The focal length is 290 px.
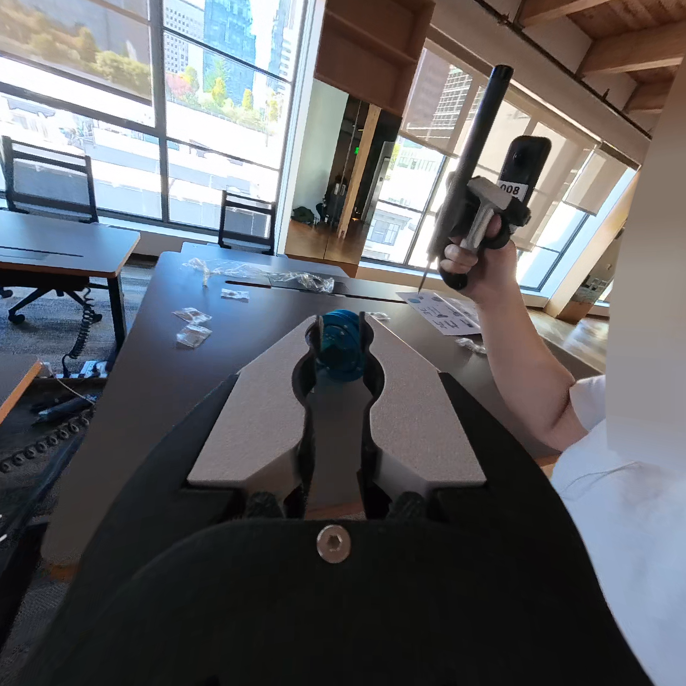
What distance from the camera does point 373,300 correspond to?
890mm

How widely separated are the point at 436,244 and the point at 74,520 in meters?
0.412

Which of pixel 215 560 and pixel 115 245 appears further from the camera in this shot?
pixel 115 245

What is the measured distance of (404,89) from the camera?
9.369 ft

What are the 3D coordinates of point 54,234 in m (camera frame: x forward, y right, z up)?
(1.559, -1.565, 0.586)

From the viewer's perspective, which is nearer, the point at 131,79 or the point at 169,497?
the point at 169,497

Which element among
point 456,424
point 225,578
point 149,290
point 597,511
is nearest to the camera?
point 225,578

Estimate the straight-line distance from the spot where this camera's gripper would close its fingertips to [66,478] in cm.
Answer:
31.8

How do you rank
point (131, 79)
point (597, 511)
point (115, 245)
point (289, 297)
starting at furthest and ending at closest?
point (131, 79) > point (115, 245) > point (289, 297) > point (597, 511)

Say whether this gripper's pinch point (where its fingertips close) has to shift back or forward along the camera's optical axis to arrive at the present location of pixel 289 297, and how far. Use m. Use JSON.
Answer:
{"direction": "forward", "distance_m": 0.588}

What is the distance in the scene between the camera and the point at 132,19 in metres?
2.370

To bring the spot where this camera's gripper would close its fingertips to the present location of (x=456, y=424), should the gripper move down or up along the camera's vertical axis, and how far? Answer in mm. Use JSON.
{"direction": "down", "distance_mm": 36}

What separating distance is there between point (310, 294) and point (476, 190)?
1.869ft

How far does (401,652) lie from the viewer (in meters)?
0.039

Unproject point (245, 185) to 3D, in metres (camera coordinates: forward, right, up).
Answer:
(3.339, -1.130, 1.822)

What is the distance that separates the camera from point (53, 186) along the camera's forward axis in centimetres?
195.1

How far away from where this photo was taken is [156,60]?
2.545m

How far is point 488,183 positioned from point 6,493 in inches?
70.38

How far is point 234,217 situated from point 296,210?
810mm

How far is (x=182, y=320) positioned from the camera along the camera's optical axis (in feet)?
1.751

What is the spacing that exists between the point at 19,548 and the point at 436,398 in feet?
5.134

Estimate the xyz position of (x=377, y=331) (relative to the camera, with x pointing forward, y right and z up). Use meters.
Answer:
(0.117, 0.014, 0.005)

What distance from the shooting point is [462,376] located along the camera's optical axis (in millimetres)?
640

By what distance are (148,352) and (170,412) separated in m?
0.136

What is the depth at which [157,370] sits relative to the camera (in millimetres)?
412

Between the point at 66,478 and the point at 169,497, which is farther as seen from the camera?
the point at 66,478

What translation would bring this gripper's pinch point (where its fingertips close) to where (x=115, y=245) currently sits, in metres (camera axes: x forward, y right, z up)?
(1.496, -1.302, 0.543)
